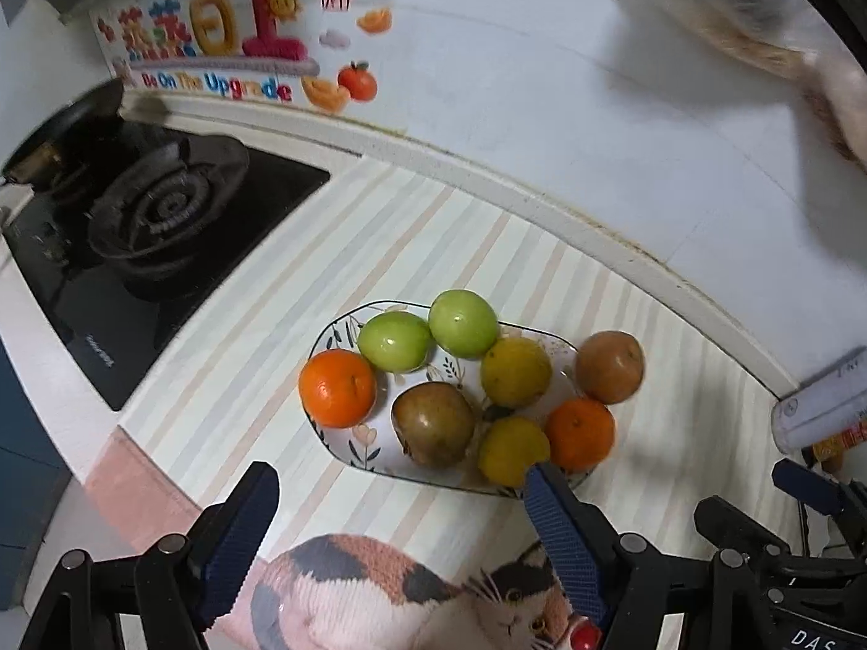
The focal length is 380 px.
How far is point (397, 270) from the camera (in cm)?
39.9
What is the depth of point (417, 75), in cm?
34.3
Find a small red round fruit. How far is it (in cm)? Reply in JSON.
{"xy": [583, 641], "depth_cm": 23.2}
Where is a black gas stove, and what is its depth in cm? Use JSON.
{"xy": [134, 236], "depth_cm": 38.0}
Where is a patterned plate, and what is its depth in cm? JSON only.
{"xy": [371, 445], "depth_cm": 31.2}
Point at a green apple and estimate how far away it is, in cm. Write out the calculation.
Location: (463, 323)
Endpoints: (437, 297), (488, 349)
Apparent span = √((488 − 437)² + (349 − 297)²) = 73 px
Actual span ≈ 6.0 cm
Depth = focal length × actual span ÷ apparent span = 380 × 6.0 ÷ 73 = 31.2 cm
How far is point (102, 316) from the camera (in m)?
0.364
